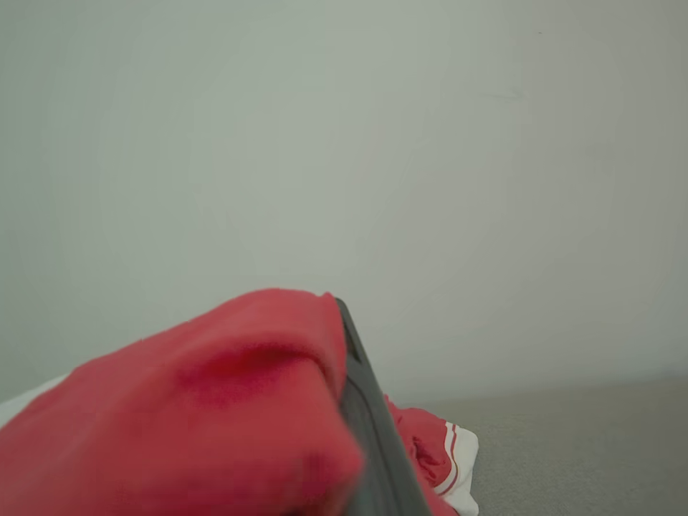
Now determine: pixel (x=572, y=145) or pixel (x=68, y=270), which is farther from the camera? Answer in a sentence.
That's pixel (x=572, y=145).
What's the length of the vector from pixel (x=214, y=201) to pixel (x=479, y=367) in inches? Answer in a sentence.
My estimate is 23.0 inches.
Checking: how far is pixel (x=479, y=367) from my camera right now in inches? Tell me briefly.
Around 27.1 inches.
